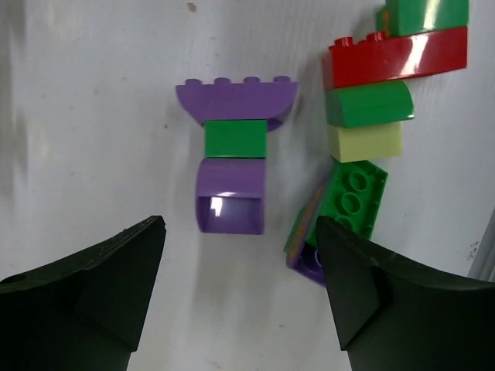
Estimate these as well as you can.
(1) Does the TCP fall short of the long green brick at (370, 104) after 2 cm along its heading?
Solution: Yes
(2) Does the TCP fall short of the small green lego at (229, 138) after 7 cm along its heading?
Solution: No
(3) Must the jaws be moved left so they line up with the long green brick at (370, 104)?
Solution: No
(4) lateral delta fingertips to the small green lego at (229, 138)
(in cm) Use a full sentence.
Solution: Relative to the jaws, the side-to-side position of the small green lego at (229, 138) is 0.4 cm to the left.
